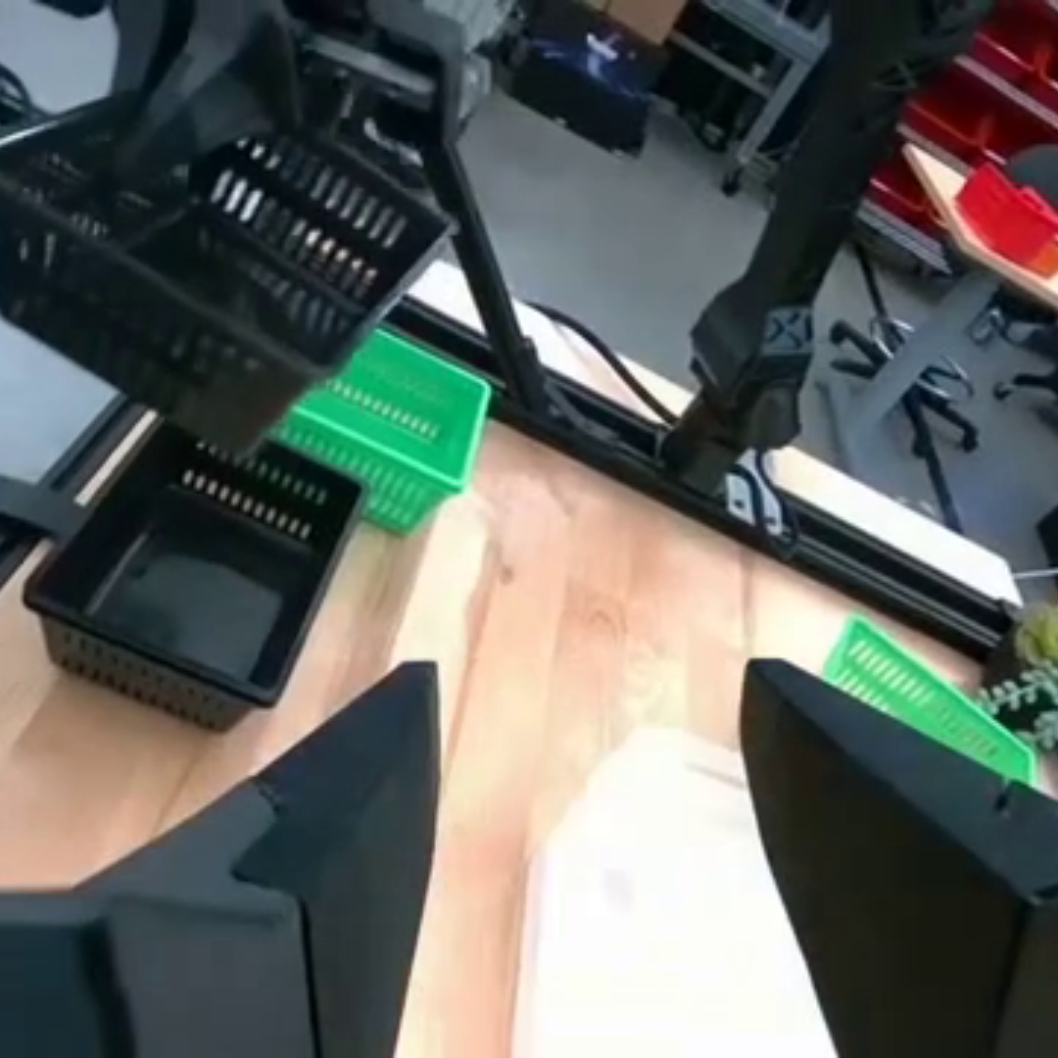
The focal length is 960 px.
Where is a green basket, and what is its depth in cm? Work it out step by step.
Position in the image: (877, 671)
Edge pixels: (838, 647), (1036, 756)
Size in pixels = √((1036 − 838)² + (756 − 647)²) = 226 px
Real size ≈ 14.0 cm
Distance = focal length × real size ÷ size in pixels = 960 × 14.0 ÷ 226 = 59.5 cm
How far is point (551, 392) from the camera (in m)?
0.709
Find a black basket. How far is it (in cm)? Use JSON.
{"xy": [113, 277], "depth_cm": 24.9}
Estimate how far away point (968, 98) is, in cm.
355.1
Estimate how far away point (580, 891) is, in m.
0.460
